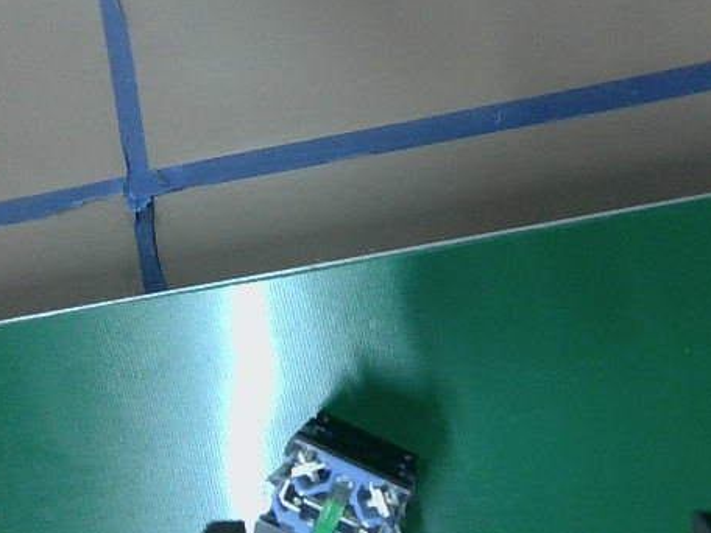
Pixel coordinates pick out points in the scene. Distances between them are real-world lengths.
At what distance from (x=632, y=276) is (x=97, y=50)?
225mm

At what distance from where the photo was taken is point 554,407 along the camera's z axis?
7.73 inches

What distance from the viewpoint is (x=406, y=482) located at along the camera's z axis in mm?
194

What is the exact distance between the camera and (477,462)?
0.202 m

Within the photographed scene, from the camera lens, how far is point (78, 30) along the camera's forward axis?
0.299 m

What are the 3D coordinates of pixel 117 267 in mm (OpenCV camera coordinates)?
(-95, 0, 300)

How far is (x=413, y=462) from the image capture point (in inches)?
8.03

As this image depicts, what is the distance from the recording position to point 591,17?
253 mm

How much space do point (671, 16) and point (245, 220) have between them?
17.3 centimetres

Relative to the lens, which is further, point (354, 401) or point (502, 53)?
point (502, 53)

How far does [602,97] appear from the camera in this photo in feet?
0.832

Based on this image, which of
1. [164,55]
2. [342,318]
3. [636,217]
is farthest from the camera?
[164,55]

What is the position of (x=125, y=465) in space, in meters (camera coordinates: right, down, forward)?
(-0.069, 0.060, 0.225)

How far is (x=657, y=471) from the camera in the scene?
190mm

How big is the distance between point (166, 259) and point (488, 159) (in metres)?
0.133

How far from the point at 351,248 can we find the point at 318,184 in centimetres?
2.8

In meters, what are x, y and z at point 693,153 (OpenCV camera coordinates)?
(0.119, -0.040, 0.247)

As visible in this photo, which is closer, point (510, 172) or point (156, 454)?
point (156, 454)

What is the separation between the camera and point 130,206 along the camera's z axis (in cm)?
29.6

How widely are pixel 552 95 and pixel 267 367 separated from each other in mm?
140

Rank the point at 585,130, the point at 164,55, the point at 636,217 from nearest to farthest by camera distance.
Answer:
1. the point at 636,217
2. the point at 585,130
3. the point at 164,55

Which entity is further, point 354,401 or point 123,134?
point 123,134

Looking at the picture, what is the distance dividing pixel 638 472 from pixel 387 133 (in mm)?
148
